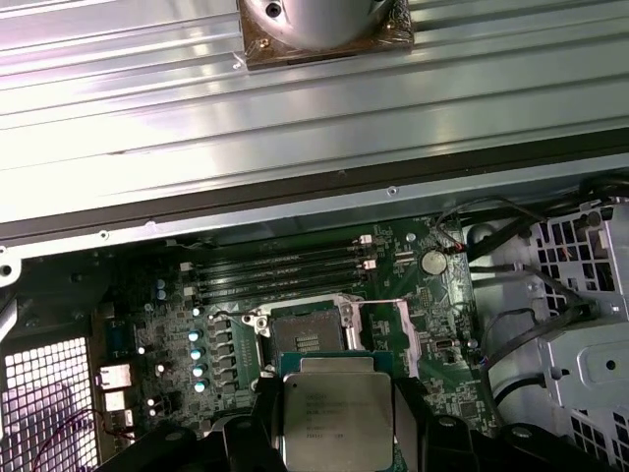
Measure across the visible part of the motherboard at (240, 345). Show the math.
Physical size ≈ 30.0 cm
Edge pixels: (110, 358), (477, 323)
Apparent size = √((477 - 110)² + (358 - 323)²) = 369 px
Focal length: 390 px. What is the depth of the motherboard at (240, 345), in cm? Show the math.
Depth = focal length × physical size / apparent size = 390 × 30.0 / 369 = 31.7 cm
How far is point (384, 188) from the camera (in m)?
0.182
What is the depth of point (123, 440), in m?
0.303
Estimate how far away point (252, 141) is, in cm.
36.6
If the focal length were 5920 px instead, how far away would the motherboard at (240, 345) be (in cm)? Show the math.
Depth = focal length × physical size / apparent size = 5920 × 30.0 / 369 = 481.3 cm
